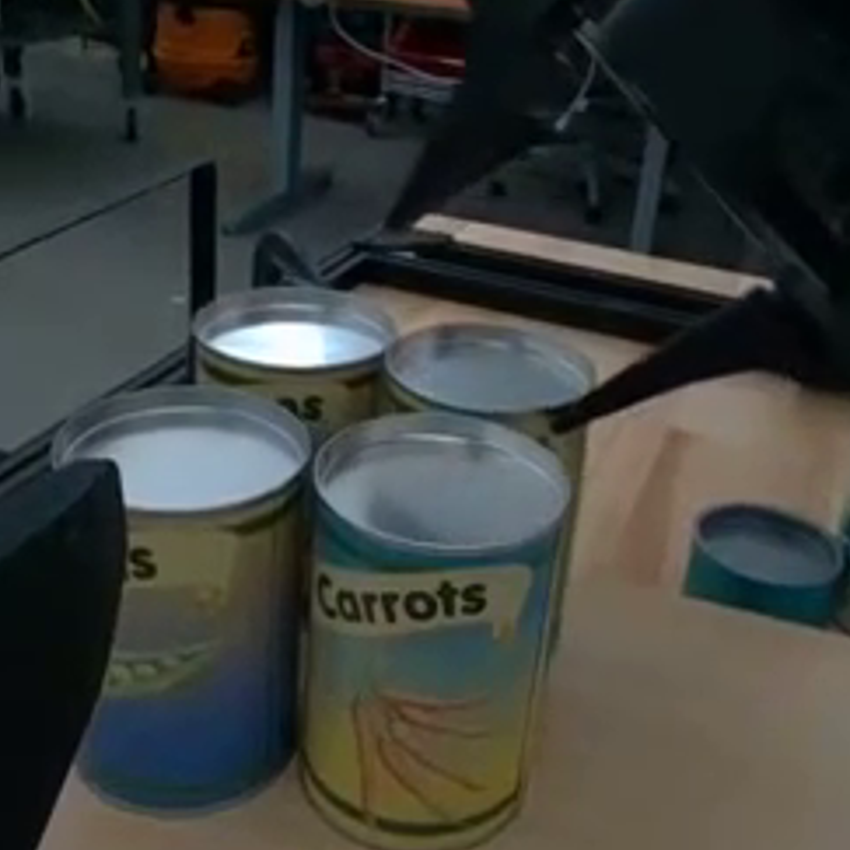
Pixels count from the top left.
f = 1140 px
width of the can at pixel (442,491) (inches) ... 2.4
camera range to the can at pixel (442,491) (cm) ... 29.7
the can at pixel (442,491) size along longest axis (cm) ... 11.8
